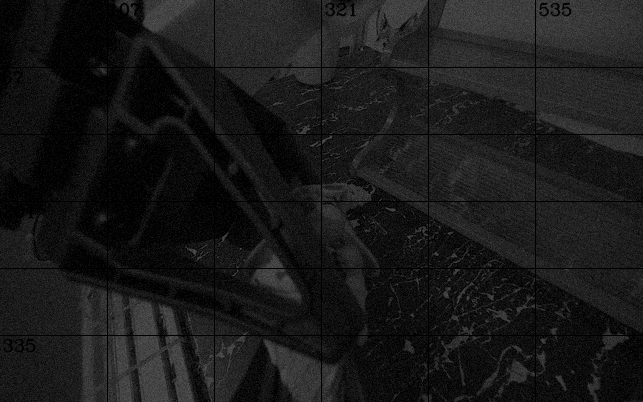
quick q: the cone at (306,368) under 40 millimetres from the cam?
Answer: no
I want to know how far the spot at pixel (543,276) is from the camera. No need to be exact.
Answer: 250 millimetres
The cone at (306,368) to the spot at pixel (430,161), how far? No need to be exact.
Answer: 399 millimetres
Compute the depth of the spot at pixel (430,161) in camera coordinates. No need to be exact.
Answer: 388 millimetres
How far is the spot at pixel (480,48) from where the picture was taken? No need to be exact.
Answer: 292 millimetres
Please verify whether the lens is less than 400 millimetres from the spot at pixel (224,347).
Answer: yes
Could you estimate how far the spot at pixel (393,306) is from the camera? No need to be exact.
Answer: 254 millimetres
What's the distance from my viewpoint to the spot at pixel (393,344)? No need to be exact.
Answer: 233 millimetres
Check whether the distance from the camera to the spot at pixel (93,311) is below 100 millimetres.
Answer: no
